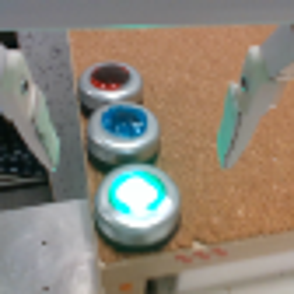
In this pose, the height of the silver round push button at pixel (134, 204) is 4.0 cm.
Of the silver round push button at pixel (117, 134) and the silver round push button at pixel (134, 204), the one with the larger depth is the silver round push button at pixel (117, 134).
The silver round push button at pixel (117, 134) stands 4.5 cm high.
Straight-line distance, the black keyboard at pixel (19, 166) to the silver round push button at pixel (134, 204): 163.9 cm.
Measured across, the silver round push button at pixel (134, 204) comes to 6.2 cm.
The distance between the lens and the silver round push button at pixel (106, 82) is 38.2 cm.
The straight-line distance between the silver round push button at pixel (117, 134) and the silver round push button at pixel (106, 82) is 7.9 cm.
